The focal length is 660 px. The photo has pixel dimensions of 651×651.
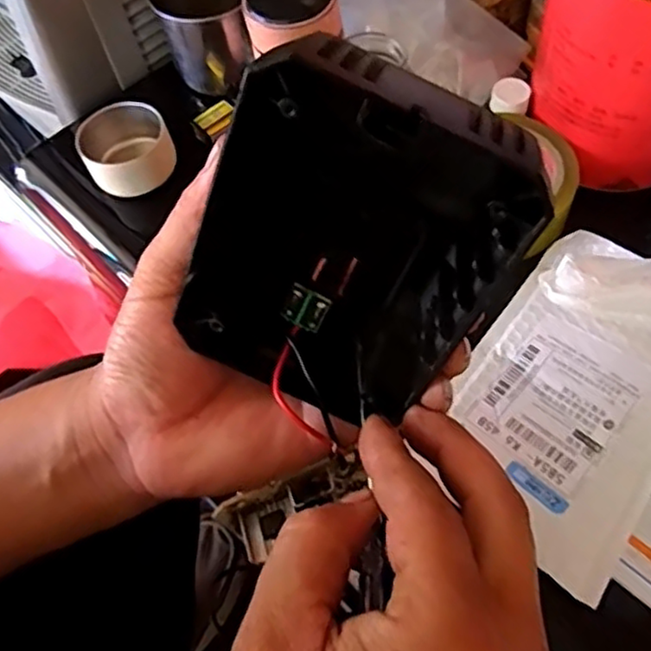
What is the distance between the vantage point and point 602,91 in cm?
40.2

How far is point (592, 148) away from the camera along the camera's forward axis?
1.462 feet

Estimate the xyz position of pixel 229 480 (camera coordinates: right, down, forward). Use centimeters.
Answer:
(-3.6, 5.8, 26.9)

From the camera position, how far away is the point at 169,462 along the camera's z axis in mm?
269

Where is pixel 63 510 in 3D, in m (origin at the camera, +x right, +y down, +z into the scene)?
(-0.105, 0.073, 0.289)

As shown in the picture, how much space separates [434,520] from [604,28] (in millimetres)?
324

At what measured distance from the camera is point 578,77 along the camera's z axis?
15.88 inches

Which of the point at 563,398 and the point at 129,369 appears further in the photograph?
the point at 563,398

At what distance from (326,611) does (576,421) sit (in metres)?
0.25

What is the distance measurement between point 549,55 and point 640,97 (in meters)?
0.07

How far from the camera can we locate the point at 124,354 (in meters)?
0.26

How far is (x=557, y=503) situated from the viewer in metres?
0.37

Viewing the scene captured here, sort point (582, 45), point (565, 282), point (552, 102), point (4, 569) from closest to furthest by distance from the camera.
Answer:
point (4, 569) < point (565, 282) < point (582, 45) < point (552, 102)

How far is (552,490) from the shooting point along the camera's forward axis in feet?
1.22

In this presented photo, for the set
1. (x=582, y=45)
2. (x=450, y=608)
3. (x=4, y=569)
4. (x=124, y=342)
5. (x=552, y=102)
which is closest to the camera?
(x=450, y=608)

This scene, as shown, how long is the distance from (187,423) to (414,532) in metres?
0.11

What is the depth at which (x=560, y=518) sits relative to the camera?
0.37m

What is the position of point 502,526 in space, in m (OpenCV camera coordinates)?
(0.052, 0.057, 0.201)

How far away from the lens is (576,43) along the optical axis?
388mm

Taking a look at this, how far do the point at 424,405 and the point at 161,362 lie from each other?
0.326ft

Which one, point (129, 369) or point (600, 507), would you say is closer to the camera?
point (129, 369)

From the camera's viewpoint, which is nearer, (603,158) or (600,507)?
(600,507)

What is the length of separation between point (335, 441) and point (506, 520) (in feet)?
0.26
